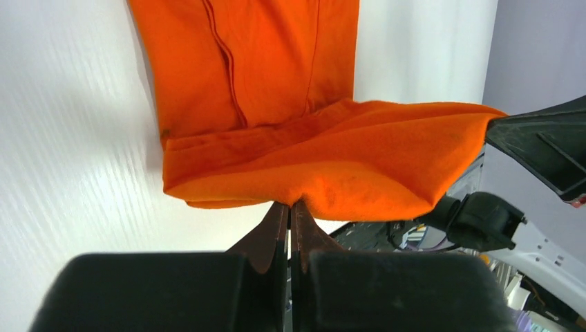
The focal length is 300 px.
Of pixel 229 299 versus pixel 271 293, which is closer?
pixel 229 299

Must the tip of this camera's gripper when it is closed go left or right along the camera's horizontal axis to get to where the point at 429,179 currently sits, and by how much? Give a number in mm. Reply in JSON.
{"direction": "right", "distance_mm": 90}

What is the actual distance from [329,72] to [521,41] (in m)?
0.543

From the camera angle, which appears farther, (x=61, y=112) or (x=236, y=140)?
(x=236, y=140)

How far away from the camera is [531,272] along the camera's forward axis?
430 millimetres

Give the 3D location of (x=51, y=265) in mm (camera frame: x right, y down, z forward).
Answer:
(-172, 71, 210)

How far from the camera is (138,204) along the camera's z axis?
23.8 cm

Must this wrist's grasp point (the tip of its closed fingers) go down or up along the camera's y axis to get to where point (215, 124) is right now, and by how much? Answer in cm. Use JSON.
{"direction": "up", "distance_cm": 5.5}

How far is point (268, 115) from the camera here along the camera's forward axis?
281mm

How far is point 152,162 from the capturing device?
237mm

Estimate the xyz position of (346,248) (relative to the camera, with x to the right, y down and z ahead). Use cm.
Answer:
(8.0, 12.2, 44.3)

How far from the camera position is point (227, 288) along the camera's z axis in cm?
3.2

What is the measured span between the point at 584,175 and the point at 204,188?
0.281 m

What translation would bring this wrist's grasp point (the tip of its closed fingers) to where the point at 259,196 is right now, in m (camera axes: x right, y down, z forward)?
(-0.014, -0.003, 0.001)

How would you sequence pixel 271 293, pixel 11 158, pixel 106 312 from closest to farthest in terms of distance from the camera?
pixel 106 312 < pixel 271 293 < pixel 11 158

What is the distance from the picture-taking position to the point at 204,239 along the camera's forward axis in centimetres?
28.6

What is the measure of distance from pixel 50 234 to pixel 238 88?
17.4 cm

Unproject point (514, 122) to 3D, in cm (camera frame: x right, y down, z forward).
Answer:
(17.0, -3.4, 22.6)

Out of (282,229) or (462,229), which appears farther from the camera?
(462,229)

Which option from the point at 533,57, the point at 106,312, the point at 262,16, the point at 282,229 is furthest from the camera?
the point at 533,57

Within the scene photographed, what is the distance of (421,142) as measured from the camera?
0.654 ft

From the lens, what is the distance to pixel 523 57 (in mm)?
617

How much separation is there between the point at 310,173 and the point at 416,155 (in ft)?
0.286

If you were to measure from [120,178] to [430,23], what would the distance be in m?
0.459

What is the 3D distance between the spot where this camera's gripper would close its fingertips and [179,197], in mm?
97

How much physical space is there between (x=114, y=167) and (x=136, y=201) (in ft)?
0.107

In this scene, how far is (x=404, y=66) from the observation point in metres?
0.427
